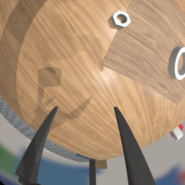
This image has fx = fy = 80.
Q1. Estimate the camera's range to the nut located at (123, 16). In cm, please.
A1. 10.5 cm

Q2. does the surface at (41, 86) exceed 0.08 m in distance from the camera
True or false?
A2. True

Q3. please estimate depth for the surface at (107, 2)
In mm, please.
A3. 95 mm

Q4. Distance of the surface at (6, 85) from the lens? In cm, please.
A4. 20.0 cm

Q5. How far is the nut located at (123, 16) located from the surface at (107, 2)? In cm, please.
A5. 4.8 cm

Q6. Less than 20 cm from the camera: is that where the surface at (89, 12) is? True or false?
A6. True

